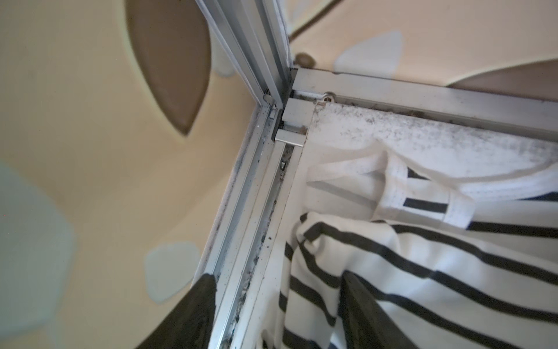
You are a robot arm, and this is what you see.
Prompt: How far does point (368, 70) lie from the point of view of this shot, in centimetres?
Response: about 16.5 cm

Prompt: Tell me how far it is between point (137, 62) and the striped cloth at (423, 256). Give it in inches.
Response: about 6.6 in

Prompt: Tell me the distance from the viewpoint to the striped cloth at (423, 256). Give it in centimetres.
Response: about 9.5 cm

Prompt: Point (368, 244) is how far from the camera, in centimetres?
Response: about 9.1 cm

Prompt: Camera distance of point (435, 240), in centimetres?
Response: about 9.6 cm

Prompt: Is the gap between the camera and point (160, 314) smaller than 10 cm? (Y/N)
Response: N

